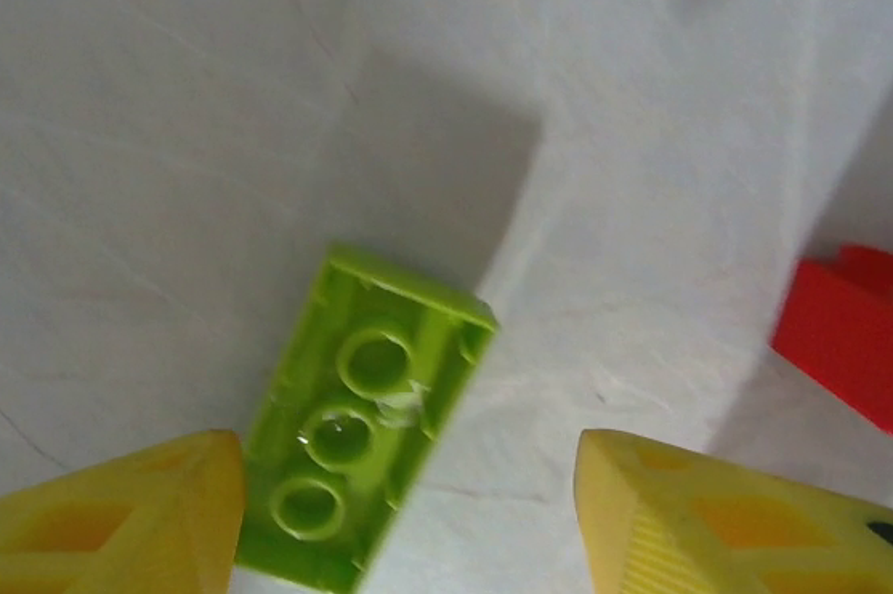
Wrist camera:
If the camera photo were rotated 360 degrees, which side of the red brick seen at column 861, row 338 would the lime green plastic brick seen at column 364, row 458 appear on: left or right?
Left
If the photo were flipped vertically, which side would the red brick seen at column 861, row 338 be on, left or right?
Right
Moving your eyes upward from the bottom of the picture, which do you hit first: the lime green plastic brick seen at column 364, row 458 or the red brick seen at column 861, row 338?
The lime green plastic brick
